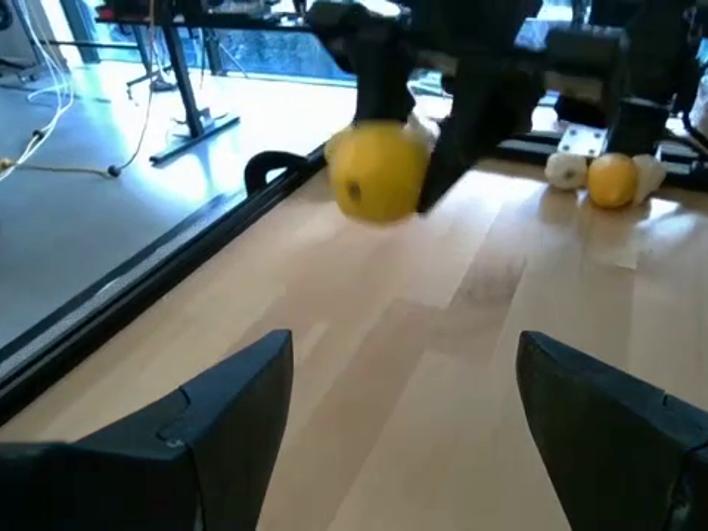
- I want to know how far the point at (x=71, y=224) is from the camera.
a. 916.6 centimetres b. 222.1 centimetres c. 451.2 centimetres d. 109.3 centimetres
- b
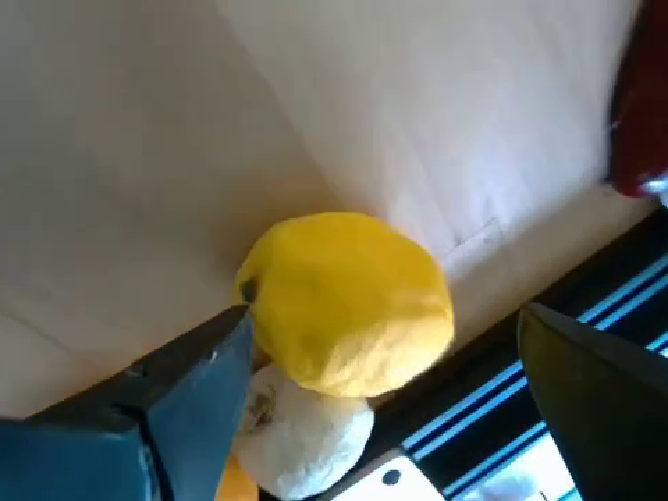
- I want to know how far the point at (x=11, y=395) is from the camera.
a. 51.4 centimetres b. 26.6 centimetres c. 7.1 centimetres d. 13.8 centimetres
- d
